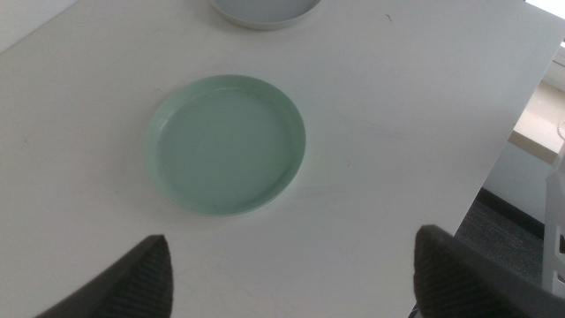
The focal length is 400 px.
The left/right gap between the gripper fingers and the green bowl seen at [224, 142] measures 7.5 centimetres left.
The green bowl lies ahead of the gripper tips, along the gripper axis, by 37.0 centimetres.
